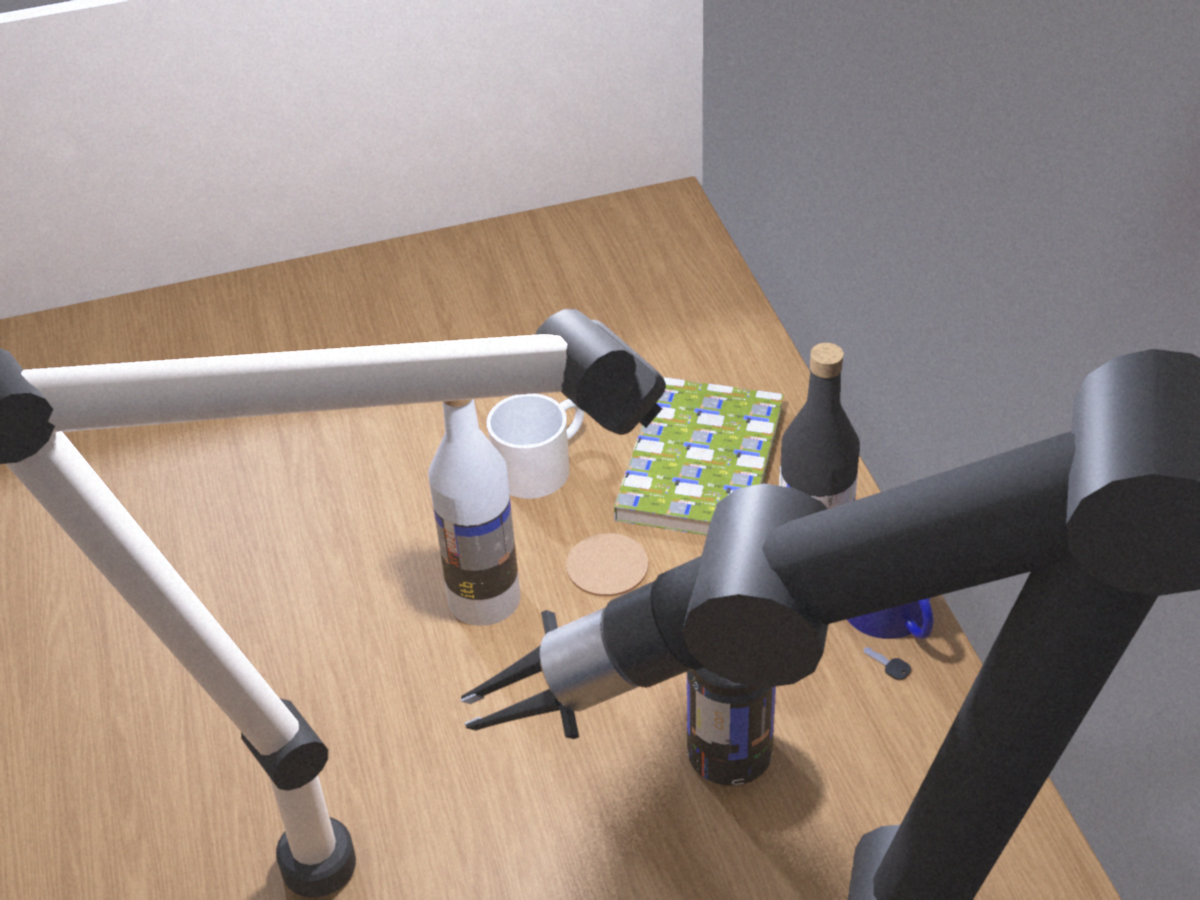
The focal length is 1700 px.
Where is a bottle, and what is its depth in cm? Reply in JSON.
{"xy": [474, 520], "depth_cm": 163.5}
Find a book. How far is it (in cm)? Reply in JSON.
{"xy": [697, 454], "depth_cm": 187.9}
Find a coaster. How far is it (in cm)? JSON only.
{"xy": [607, 564], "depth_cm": 179.2}
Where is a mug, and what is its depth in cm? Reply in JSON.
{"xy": [533, 428], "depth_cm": 191.2}
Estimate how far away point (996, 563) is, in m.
1.024
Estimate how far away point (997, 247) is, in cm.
321.6
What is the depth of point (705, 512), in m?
1.815
